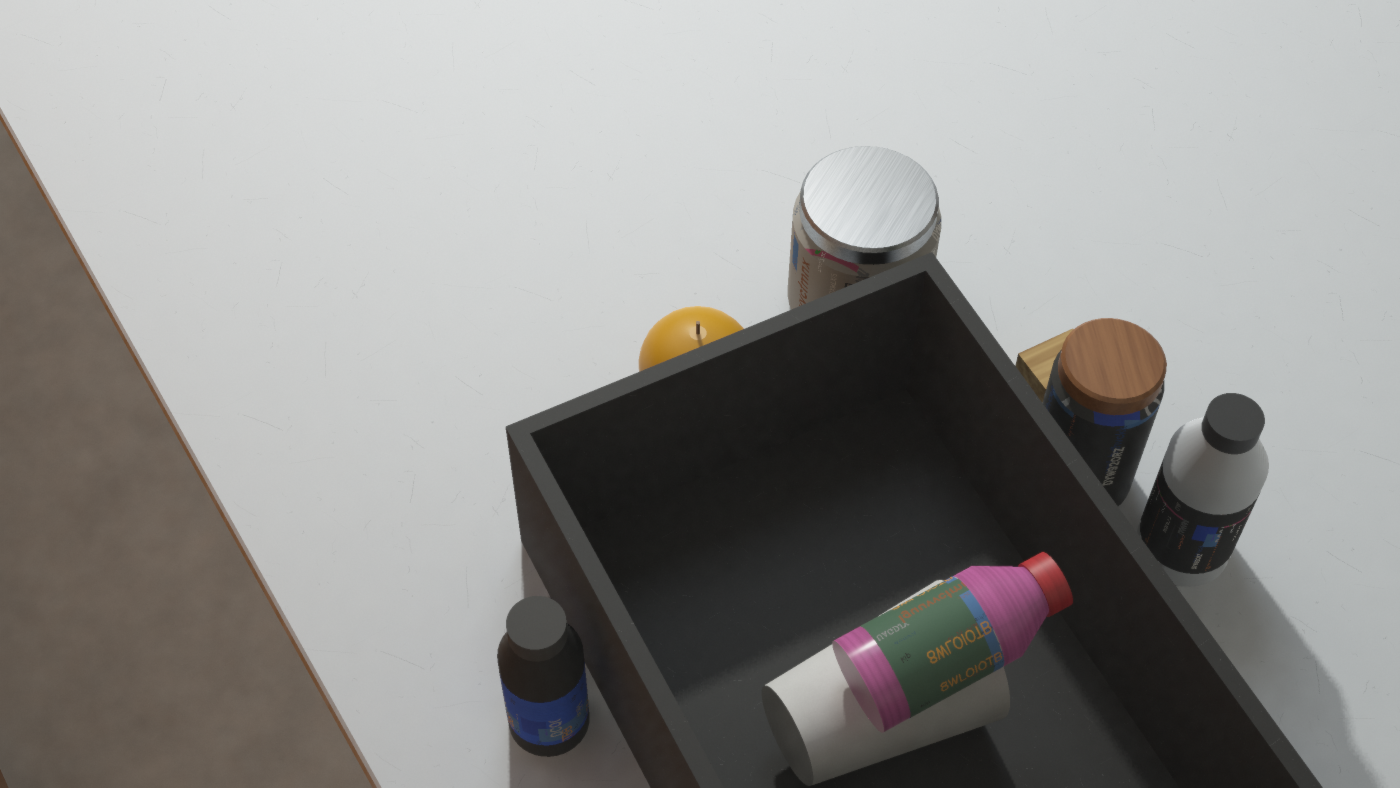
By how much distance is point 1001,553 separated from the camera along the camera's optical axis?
1.12 meters

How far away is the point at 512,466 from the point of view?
1058 millimetres

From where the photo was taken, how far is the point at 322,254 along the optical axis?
4.090ft

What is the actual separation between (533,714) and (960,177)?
485 millimetres

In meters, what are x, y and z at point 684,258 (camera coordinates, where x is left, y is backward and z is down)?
(0.010, -1.247, -0.086)

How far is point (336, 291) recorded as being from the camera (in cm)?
123.0

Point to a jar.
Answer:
(1108, 397)

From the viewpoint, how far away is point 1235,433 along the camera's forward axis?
1014mm

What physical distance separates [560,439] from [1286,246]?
0.51m

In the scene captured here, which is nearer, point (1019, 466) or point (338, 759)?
point (1019, 466)

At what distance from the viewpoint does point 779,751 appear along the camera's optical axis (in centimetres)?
105.4

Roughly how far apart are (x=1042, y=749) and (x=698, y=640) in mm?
196

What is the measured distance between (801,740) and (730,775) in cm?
7.0

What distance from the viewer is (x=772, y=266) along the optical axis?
1.24 meters

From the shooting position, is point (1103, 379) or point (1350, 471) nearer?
point (1103, 379)

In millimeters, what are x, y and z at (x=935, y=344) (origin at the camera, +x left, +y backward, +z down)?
(-134, -1118, -28)

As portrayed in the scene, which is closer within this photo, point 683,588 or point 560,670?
point 560,670

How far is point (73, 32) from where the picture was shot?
135.5cm
